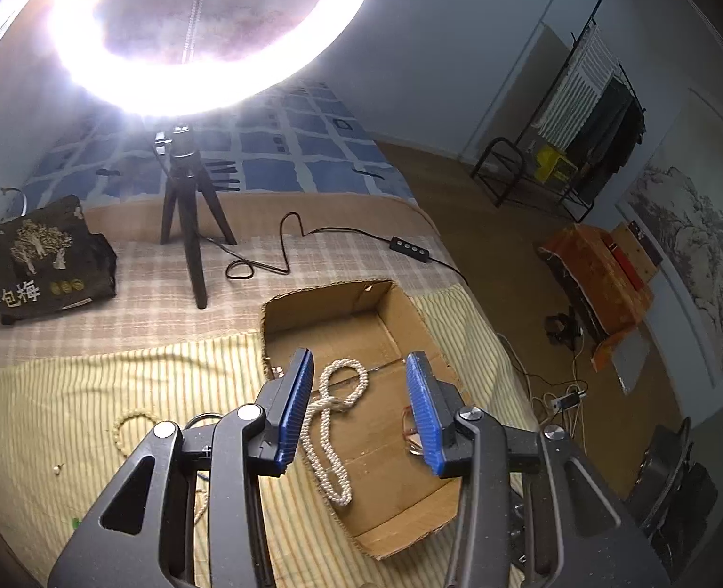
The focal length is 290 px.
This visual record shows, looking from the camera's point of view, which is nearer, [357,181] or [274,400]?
[274,400]

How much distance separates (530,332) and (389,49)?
1523mm

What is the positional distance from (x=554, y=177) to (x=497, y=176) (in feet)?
1.604

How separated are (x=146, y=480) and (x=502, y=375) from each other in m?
0.437

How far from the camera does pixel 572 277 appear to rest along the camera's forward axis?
1285mm

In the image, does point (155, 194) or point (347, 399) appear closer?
point (347, 399)

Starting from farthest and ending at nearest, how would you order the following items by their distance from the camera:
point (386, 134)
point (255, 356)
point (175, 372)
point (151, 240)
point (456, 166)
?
point (456, 166)
point (386, 134)
point (151, 240)
point (255, 356)
point (175, 372)

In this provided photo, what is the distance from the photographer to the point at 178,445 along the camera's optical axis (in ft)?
0.201

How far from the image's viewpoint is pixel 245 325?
0.312 meters

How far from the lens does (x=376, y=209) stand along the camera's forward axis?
535mm

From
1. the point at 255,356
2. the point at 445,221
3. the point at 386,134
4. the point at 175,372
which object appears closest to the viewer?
the point at 175,372

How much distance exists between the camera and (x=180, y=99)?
0.527ft

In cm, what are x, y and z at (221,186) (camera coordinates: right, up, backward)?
(-25.2, 19.3, -45.7)

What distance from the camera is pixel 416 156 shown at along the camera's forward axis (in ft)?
5.483

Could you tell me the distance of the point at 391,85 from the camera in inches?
51.85

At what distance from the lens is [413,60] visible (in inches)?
47.15

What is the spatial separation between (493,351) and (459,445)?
14.81 inches

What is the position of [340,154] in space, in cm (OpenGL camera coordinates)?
(-5.2, 35.1, -67.2)

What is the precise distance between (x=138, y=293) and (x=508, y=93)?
2246mm

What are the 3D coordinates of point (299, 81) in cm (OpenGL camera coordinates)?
(-28.1, 96.1, -103.8)

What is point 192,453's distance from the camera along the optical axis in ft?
0.204

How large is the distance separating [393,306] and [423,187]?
1.238 metres

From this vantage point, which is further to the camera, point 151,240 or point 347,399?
point 151,240
